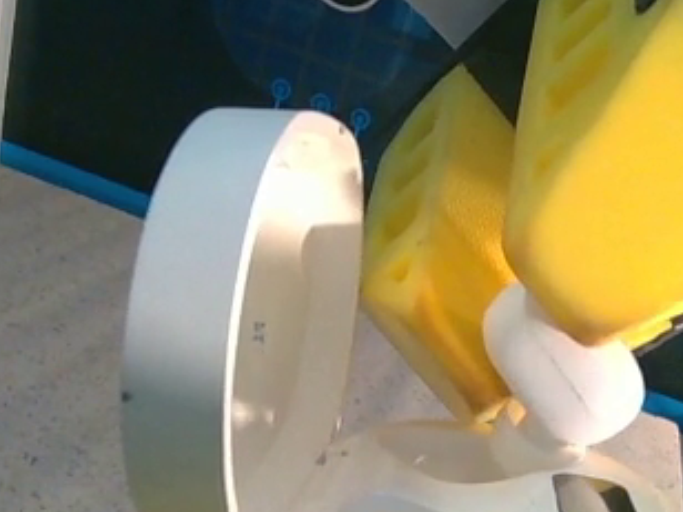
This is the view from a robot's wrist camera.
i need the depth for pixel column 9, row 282 About 61.2 centimetres.
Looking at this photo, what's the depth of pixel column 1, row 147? 86.1 centimetres.
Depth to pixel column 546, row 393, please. It's about 9.0 centimetres away.
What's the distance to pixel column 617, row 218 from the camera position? Looks like 8.8 centimetres.
